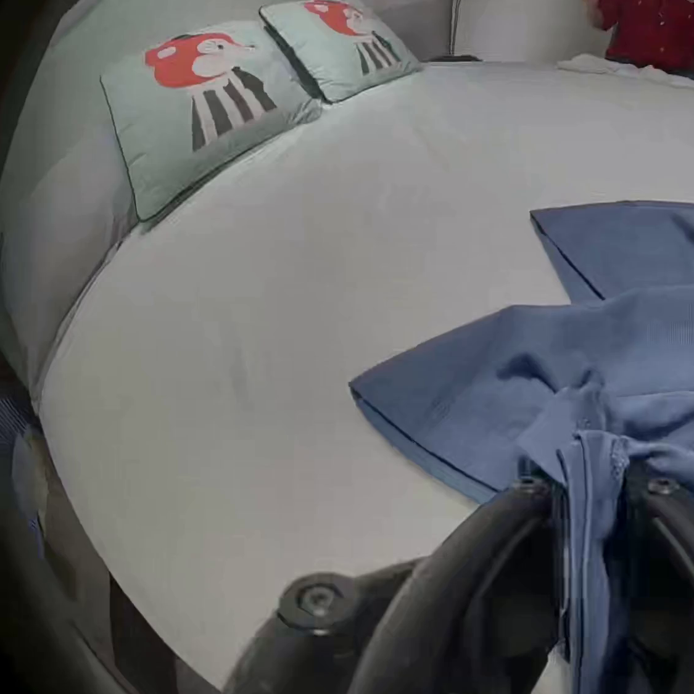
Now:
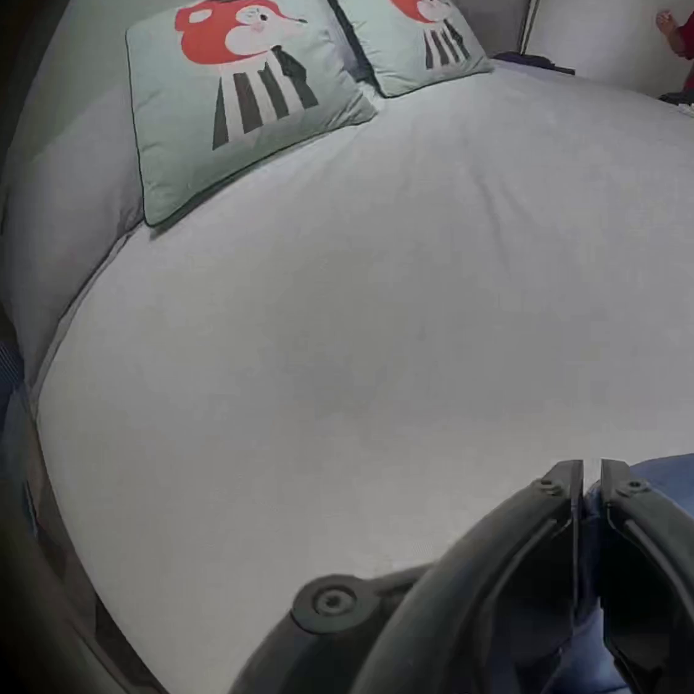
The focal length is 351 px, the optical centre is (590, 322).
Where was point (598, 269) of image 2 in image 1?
[514, 158]
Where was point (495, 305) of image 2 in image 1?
[431, 185]
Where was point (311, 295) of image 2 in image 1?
[289, 212]
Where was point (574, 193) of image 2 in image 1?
[496, 124]
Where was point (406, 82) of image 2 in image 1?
[347, 88]
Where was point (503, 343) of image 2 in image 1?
[437, 201]
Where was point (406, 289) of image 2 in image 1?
[362, 191]
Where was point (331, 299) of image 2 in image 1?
[304, 209]
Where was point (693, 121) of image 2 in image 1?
[613, 76]
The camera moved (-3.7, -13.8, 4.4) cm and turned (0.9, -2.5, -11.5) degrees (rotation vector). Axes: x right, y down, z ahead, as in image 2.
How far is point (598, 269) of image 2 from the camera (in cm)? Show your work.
Same point in image 1: (514, 158)
Lens distortion: too large to triangulate
Depth by eye ≈ 31.4 cm
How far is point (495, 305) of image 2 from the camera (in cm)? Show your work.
Same point in image 1: (431, 185)
Lens distortion: too large to triangulate
Depth by eye ≈ 25.9 cm
